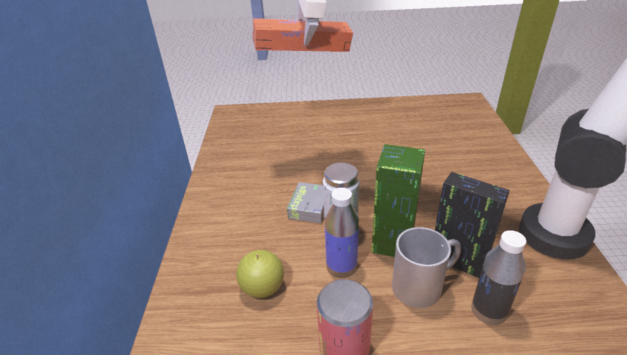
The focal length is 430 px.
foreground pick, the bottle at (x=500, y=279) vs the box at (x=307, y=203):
the bottle
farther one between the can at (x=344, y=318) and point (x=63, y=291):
point (x=63, y=291)
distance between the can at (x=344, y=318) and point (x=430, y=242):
22.1 cm
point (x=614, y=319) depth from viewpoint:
64.1 cm
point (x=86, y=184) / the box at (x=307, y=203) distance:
40.2 cm
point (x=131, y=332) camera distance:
91.1 cm
